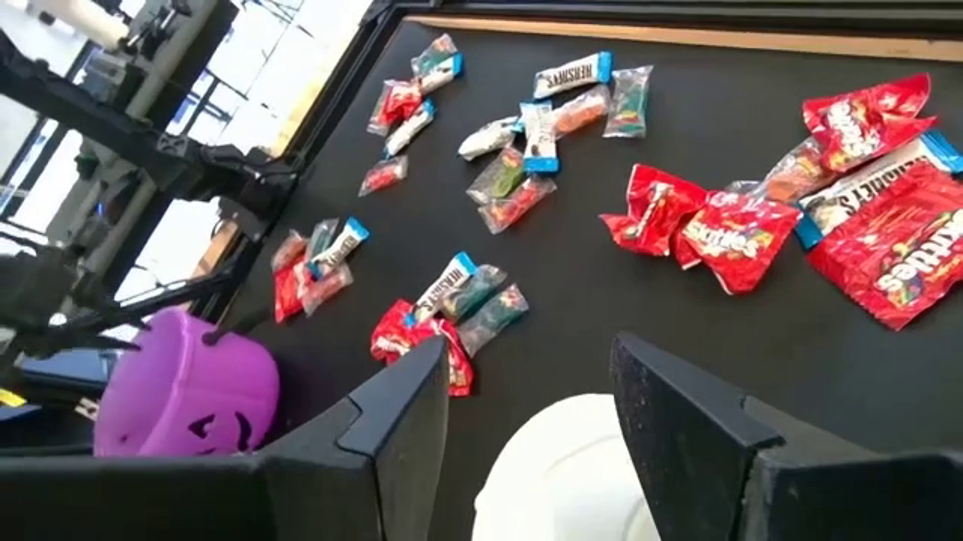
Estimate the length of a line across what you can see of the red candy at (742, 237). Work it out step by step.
Actual size ≈ 6.3 cm
Edge pixels: (700, 211), (774, 258)
Apparent size = √((774 − 700)² + (258 − 211)²) = 88 px
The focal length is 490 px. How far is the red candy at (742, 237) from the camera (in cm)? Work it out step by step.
Depth = focal length × actual size / apparent size = 490 × 6.3 / 88 = 35.1 cm
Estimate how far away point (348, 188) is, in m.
0.668
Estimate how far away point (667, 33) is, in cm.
45.6
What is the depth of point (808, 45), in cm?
37.4
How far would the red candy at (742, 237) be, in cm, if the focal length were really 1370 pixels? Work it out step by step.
Depth = focal length × actual size / apparent size = 1370 × 6.3 / 88 = 98.1 cm
